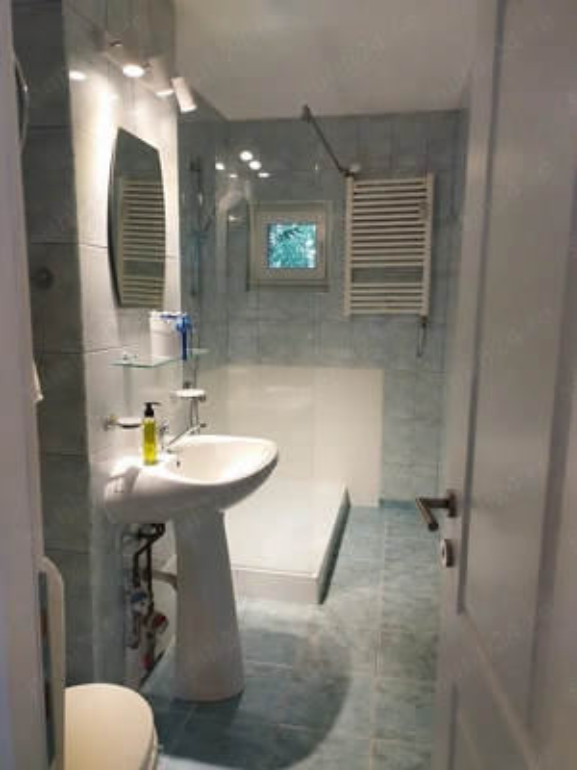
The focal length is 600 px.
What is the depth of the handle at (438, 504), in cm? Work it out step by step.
Opposite edges: (417, 507), (456, 498)
Real size ~ 6.9 cm
Size in pixels = sqrt((456 - 417)**2 + (507 - 498)**2) = 40 px
Distance = focal length * real size / size in pixels = 600 * 6.9 / 40 = 103.5 cm
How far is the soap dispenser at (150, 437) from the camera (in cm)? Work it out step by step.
Opposite edges: (149, 402), (149, 465)
Real size ~ 21.6 cm
Size in pixels = 465 - 402 = 63 px
Distance = focal length * real size / size in pixels = 600 * 21.6 / 63 = 205.7 cm
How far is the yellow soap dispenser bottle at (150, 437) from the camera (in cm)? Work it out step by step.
Opposite edges: (148, 402), (150, 465)
Real size ~ 21.4 cm
Size in pixels = sqrt((150 - 148)**2 + (465 - 402)**2) = 63 px
Distance = focal length * real size / size in pixels = 600 * 21.4 / 63 = 203.8 cm
